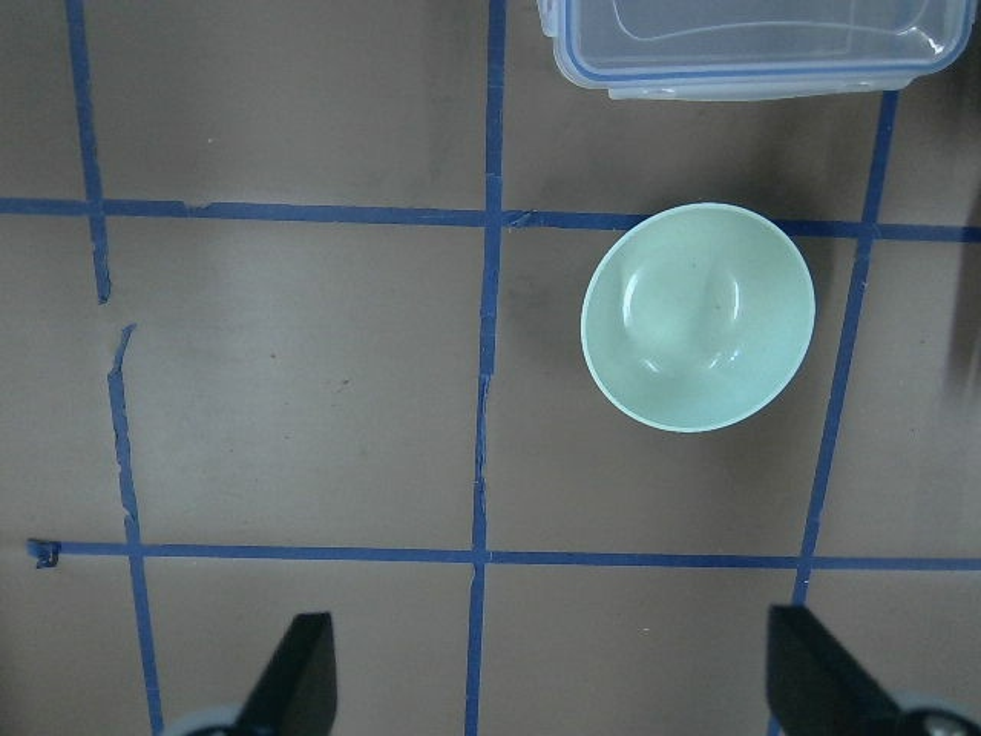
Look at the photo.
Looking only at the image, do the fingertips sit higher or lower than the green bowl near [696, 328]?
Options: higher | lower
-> lower
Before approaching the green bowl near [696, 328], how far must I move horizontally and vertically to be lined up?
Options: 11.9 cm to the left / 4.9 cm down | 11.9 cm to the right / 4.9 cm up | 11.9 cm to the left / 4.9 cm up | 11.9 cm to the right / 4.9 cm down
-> 11.9 cm to the right / 4.9 cm up
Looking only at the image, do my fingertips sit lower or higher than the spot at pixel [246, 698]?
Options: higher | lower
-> higher
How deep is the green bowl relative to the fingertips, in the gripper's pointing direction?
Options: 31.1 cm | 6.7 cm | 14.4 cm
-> 31.1 cm
